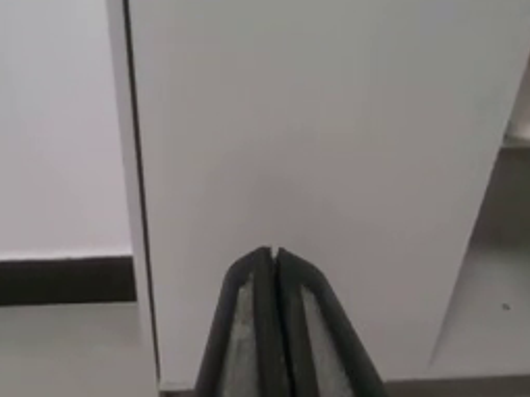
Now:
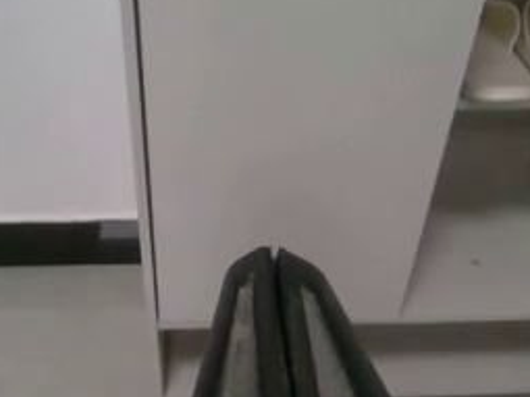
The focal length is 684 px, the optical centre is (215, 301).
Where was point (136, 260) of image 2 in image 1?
[133, 299]
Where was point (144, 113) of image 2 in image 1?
[139, 164]
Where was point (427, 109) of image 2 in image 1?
[464, 154]
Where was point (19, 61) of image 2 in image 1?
[3, 91]
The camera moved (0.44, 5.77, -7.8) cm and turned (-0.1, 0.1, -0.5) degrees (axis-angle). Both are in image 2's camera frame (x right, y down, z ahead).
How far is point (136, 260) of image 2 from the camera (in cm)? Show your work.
Same point in image 1: (133, 299)
Lens distortion: small
Without the rotation = (133, 299) rotated by (0.1, -0.1, 0.5) degrees = (132, 297)
Parallax in y = 297 - 260 = 37 px
Pixels from centre = 297 - 301 = -4 px
Depth = (focal length × move down - pixels from centre × move ahead) / parallax = (684 × 5.77 - (-4) × (-7.8)) / 37 = (3946.68 - 31.2) / 37 = 3915.48 / 37 = 105.8 cm
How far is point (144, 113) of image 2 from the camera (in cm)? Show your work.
Same point in image 1: (139, 164)
Lens distortion: small
Without the rotation = (139, 164) rotated by (0.1, -0.1, 0.5) degrees = (139, 162)
Parallax in y = 162 - 113 = 49 px
Pixels from centre = 162 - 301 = -139 px
Depth = (focal length × move down - pixels from centre × move ahead) / parallax = (684 × 5.77 - (-139) × (-7.8)) / 49 = (3946.68 - 1084.2) / 49 = 2862.48 / 49 = 58.4 cm
